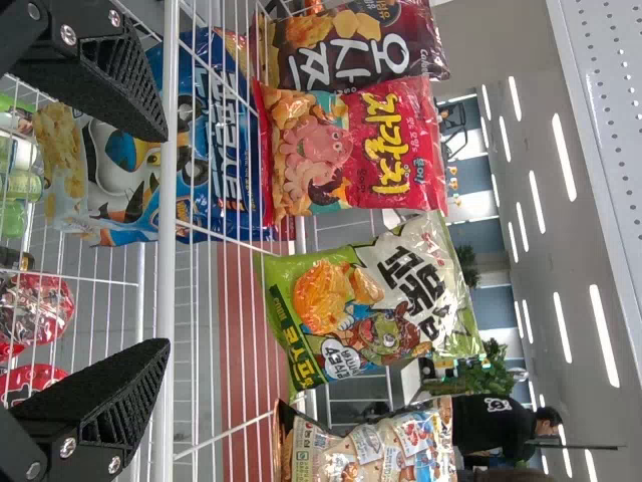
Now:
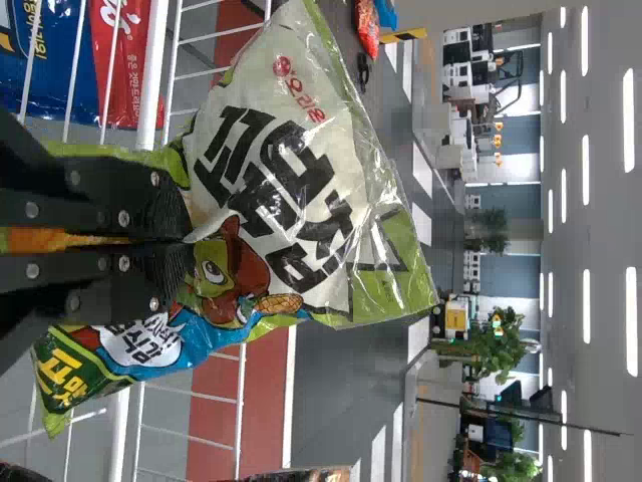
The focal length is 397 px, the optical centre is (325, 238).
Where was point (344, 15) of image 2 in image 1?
hidden
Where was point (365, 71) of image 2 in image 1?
hidden
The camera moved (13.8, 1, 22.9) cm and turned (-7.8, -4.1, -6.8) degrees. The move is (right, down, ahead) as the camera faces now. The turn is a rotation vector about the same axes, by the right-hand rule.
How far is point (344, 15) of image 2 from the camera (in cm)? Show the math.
Match in image 1: hidden, so can't triangulate
Estimated depth ~ 111.4 cm
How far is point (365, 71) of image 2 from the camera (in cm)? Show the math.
Match in image 1: hidden, so can't triangulate
Estimated depth ~ 127.8 cm
